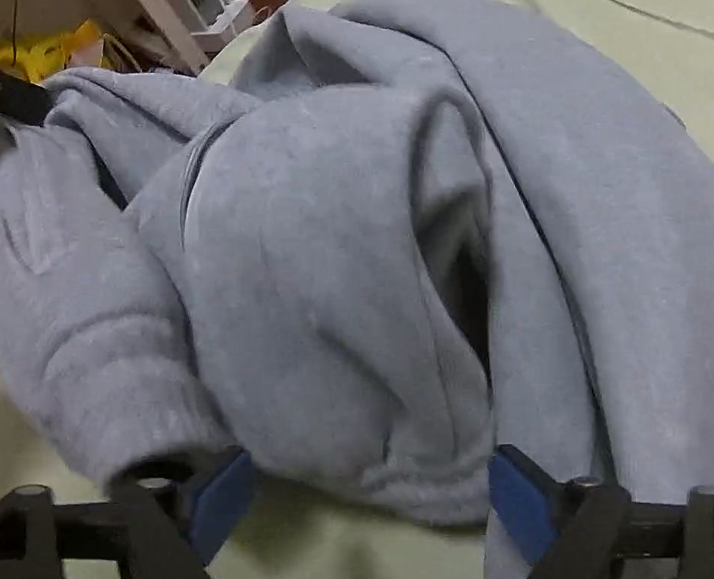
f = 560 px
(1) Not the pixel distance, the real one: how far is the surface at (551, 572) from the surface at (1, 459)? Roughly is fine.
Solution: Looks like 17 inches.
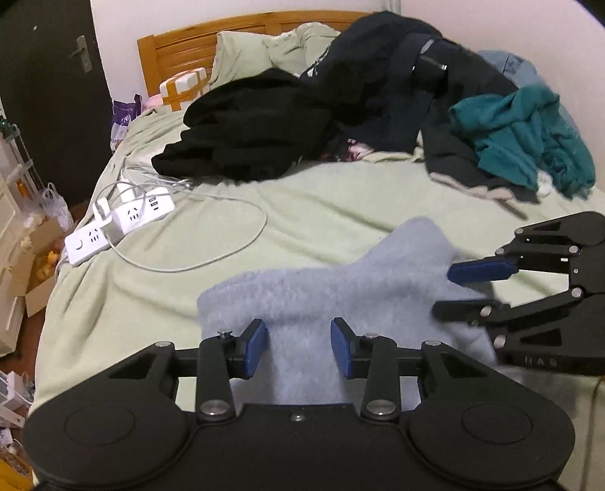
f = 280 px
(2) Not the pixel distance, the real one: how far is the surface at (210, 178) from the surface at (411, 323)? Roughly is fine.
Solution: Looks like 19 inches.
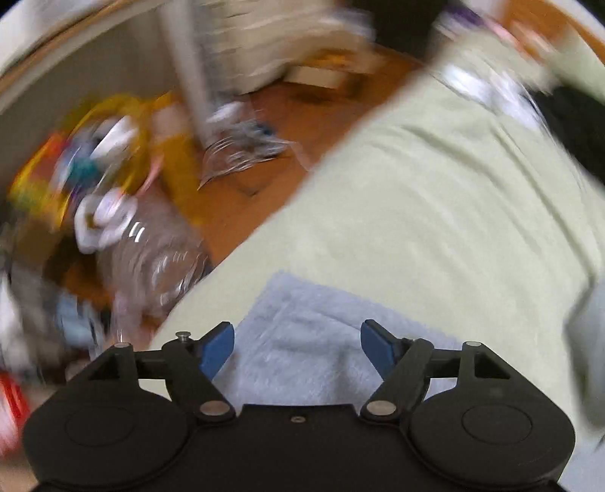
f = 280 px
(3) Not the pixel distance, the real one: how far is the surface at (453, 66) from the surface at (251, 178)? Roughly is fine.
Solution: Looks like 30 inches.
